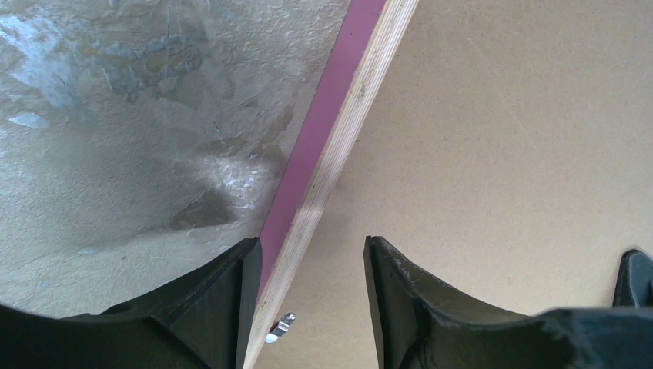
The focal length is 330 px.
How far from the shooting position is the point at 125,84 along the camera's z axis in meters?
0.105

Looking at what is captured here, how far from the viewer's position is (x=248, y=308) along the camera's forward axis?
0.124m

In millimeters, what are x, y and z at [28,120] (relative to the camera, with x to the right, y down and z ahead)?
(-89, -20, 96)

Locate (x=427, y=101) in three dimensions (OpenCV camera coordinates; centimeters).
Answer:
(5.1, -4.5, 17.4)

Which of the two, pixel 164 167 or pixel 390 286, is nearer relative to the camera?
pixel 390 286

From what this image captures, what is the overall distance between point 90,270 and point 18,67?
7.7cm

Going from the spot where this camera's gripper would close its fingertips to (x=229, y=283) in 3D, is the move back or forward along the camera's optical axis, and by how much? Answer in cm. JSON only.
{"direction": "back", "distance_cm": 4.9}

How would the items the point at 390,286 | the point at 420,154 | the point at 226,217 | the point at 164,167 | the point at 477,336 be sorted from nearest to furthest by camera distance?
1. the point at 477,336
2. the point at 390,286
3. the point at 164,167
4. the point at 226,217
5. the point at 420,154

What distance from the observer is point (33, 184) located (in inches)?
4.13

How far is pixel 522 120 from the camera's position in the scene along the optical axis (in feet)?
0.691

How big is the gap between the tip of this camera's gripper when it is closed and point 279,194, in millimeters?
31

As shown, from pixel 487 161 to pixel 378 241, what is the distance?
0.396ft

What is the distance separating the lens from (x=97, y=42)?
0.314ft

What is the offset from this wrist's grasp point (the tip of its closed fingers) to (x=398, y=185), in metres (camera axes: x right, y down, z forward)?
(0.047, -0.026, 0.044)

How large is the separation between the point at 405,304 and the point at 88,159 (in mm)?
111

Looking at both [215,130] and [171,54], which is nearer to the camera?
[171,54]

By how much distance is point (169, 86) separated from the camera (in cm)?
11.2

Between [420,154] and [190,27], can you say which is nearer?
[190,27]

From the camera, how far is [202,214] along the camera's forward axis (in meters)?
0.145

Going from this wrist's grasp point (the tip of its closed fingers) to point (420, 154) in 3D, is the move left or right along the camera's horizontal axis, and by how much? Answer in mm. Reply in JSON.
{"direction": "right", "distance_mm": 58}

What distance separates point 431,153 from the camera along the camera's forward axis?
0.192 metres

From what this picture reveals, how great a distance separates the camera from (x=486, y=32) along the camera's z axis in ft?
0.552

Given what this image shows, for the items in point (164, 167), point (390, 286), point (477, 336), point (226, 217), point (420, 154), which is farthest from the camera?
point (420, 154)

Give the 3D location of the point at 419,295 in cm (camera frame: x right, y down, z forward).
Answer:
(2.1, 2.6, 8.1)

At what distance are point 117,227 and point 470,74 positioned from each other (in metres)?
0.183

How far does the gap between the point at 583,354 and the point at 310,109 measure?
132 mm

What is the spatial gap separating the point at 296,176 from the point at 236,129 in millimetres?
36
